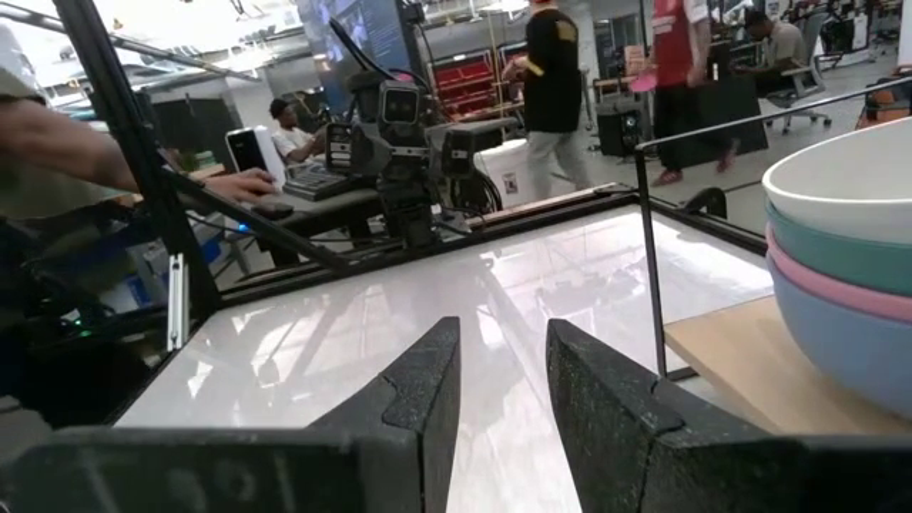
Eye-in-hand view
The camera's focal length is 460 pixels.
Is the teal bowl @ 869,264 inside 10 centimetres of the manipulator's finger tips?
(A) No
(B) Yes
A
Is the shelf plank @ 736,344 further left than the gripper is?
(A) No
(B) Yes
A
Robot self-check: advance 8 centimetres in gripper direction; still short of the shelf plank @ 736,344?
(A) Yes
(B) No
A
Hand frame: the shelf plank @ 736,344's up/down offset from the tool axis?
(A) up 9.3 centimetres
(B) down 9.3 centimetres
B
